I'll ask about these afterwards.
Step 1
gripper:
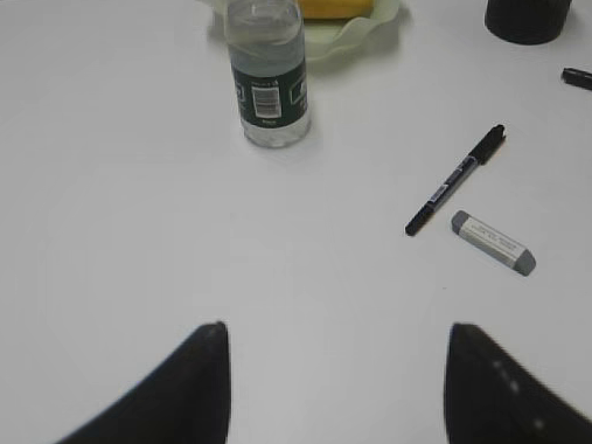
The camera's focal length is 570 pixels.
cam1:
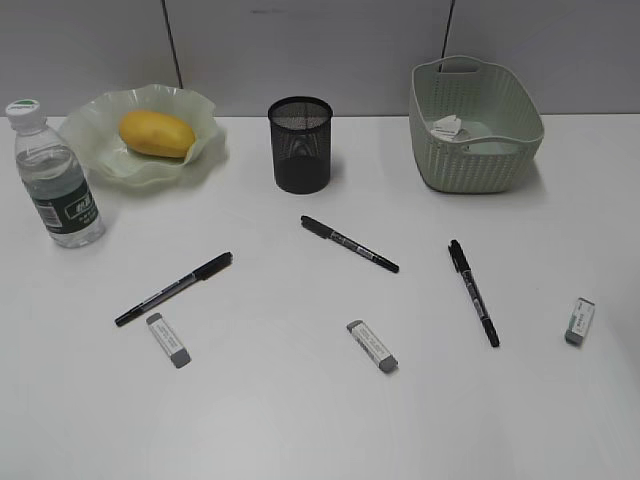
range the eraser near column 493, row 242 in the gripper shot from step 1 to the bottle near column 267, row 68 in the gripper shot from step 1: 20.9 centimetres.
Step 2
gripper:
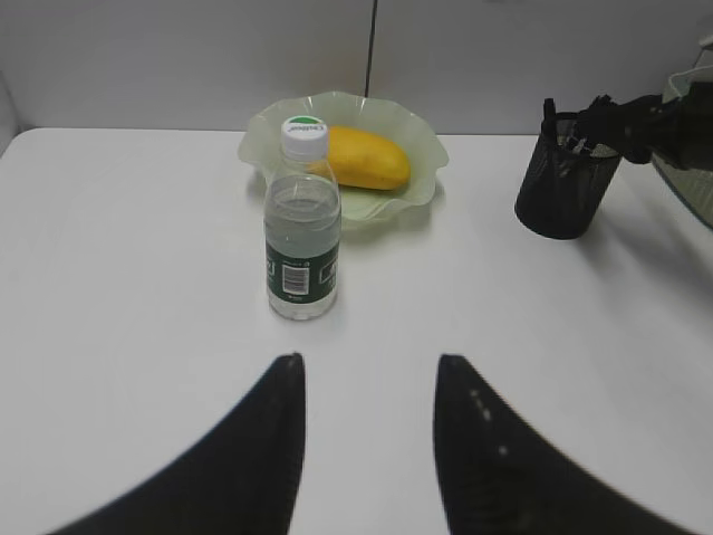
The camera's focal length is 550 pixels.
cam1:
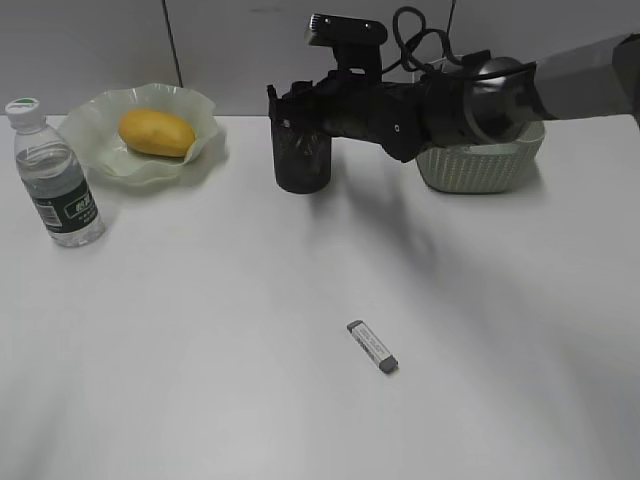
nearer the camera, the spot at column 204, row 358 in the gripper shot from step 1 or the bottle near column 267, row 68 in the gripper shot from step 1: The spot at column 204, row 358 in the gripper shot from step 1.
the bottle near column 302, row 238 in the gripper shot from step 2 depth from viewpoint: 40.5 centimetres.
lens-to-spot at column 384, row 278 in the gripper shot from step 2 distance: 51.1 centimetres.
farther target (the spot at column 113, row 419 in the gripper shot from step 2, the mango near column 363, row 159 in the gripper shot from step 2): The mango near column 363, row 159 in the gripper shot from step 2.
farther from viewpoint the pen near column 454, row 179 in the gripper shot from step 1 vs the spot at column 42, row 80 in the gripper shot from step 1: The spot at column 42, row 80 in the gripper shot from step 1.
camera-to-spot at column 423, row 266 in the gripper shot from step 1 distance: 40.9 centimetres.
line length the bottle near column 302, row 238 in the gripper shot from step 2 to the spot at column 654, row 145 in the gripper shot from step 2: 29.0 centimetres.
